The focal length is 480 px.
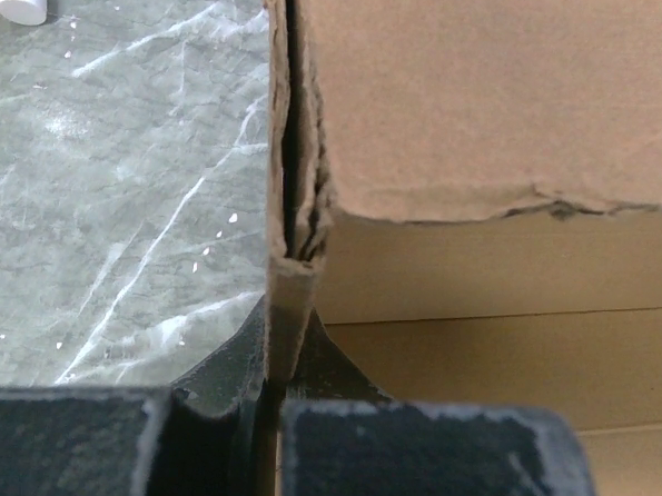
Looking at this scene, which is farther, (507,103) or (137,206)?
(137,206)

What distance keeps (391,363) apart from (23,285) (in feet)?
0.551

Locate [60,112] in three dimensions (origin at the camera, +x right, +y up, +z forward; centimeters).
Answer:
(-12.7, 6.3, 21.8)

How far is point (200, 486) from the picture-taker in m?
0.045

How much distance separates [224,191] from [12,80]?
0.109 m

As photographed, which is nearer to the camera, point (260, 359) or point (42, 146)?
point (260, 359)

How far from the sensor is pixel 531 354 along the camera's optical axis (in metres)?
0.236

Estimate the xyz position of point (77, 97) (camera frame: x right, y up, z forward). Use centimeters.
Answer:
(-12.0, 7.1, 22.1)

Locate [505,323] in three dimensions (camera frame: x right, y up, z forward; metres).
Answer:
(0.086, -0.037, 0.239)

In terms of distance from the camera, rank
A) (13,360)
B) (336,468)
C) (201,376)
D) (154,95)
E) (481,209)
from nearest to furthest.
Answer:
1. (336,468)
2. (481,209)
3. (201,376)
4. (13,360)
5. (154,95)

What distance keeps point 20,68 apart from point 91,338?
13.0 centimetres

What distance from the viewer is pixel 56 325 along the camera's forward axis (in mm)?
204

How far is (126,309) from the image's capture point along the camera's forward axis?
0.698ft

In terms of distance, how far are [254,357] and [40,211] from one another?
0.168 metres

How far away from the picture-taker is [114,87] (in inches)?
8.92

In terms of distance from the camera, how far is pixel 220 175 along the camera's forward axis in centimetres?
23.4

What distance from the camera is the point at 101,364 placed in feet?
0.678

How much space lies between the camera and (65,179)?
0.214 m

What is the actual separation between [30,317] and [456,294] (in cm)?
18.6

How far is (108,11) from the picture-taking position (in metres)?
0.232

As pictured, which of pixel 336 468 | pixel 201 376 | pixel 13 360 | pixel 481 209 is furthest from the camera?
pixel 13 360

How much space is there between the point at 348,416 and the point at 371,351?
0.198 meters

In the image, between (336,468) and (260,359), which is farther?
(260,359)
